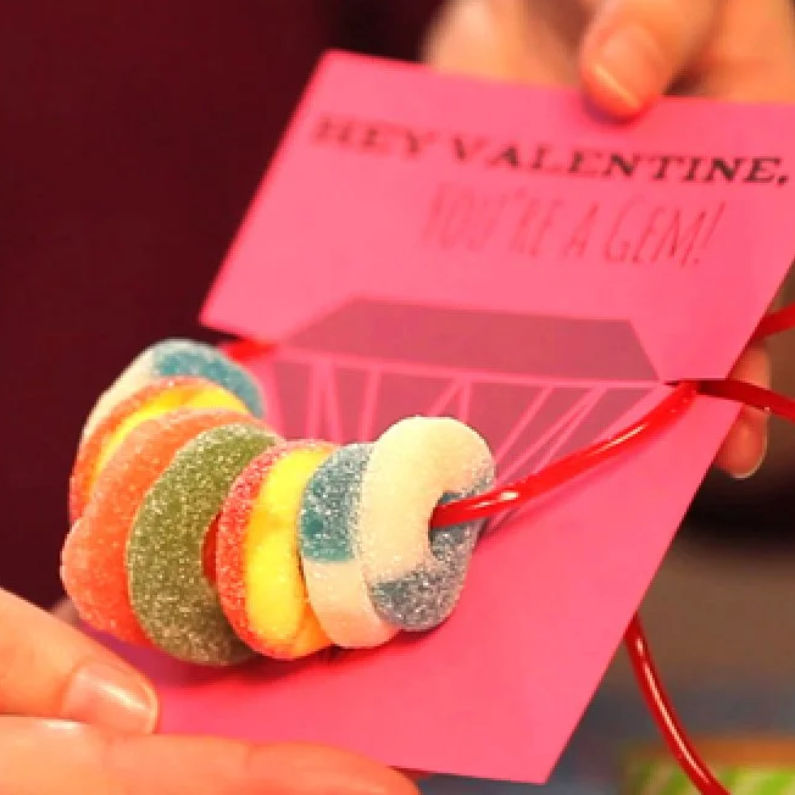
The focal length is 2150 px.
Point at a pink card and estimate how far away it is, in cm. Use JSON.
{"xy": [505, 346], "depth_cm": 37.6}
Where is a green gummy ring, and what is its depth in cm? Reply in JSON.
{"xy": [185, 543], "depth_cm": 32.8}
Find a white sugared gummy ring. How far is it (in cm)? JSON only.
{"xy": [406, 512], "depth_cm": 31.5}
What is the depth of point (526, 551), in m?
0.339
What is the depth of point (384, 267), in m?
0.405
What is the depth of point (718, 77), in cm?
42.2
